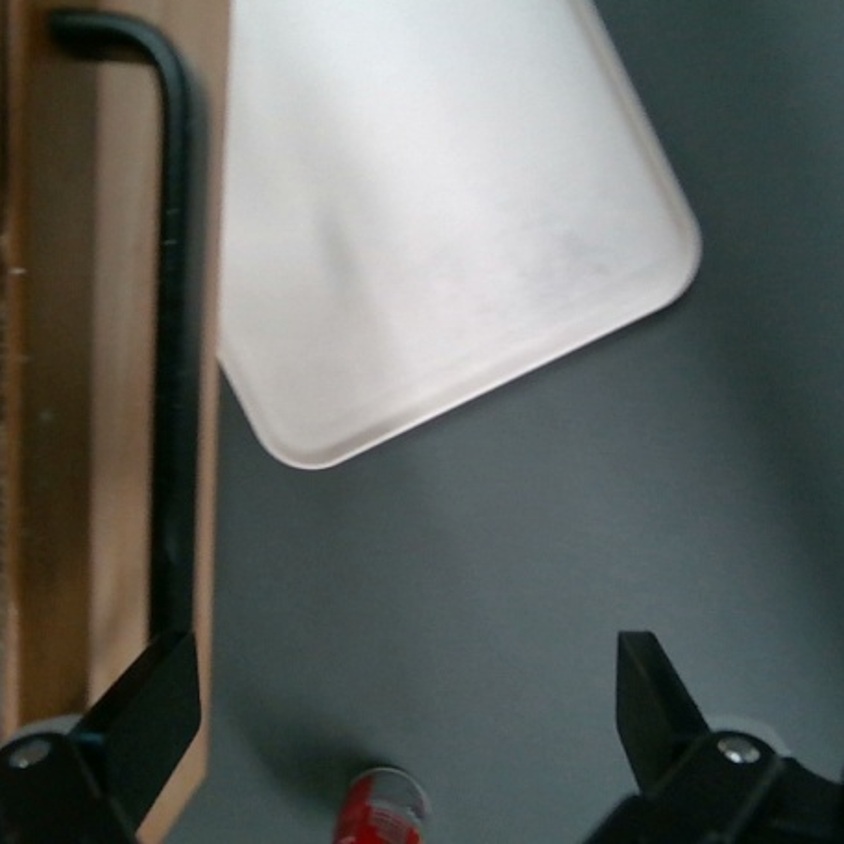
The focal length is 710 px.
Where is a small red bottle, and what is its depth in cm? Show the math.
Location: (381, 811)
Opposite edges: (342, 805), (427, 805)
Size in pixels = 427 - 342 = 85 px
Physical size: about 5.1 cm
Depth = focal length * physical size / size in pixels = 710 * 5.1 / 85 = 42.6 cm
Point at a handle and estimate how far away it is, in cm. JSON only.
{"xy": [176, 383], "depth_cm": 14.6}
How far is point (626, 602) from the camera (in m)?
0.417
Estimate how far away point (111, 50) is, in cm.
14.6
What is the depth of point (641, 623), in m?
0.418
